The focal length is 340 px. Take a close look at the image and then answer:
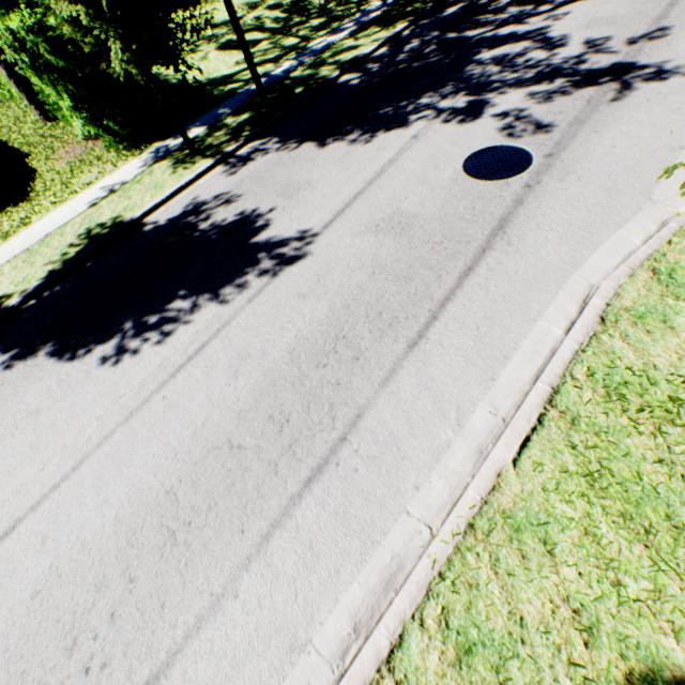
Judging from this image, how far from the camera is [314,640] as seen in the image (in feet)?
9.59

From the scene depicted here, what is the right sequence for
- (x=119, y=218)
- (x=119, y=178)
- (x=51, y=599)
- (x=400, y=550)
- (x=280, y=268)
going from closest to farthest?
(x=400, y=550) < (x=51, y=599) < (x=280, y=268) < (x=119, y=218) < (x=119, y=178)

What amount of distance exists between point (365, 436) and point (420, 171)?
514cm

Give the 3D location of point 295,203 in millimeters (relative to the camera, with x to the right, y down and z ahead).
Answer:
(-932, -2776, 6859)

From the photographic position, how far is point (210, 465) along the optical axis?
160 inches

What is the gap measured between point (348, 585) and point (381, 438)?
1.38 metres

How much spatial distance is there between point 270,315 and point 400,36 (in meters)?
11.5

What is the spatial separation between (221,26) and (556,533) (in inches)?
860

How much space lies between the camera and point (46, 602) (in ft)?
11.9

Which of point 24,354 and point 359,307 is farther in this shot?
point 24,354

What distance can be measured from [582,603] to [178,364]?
5.22 m

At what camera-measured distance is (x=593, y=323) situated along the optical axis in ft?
12.5

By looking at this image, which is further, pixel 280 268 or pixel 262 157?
pixel 262 157

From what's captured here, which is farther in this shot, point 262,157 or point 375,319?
point 262,157

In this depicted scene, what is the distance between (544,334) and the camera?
400 cm

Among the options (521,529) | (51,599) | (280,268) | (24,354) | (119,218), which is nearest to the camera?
(521,529)

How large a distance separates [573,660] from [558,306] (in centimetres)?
335

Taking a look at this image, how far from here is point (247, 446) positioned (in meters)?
4.09

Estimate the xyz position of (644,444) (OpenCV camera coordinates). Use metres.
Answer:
(2.69, 0.91, 3.05)

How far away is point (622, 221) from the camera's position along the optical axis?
4621 mm

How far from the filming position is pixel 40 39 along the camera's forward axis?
834cm

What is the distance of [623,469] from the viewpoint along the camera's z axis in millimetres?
2967

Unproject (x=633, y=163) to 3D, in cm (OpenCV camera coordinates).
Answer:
(441, -272, 520)
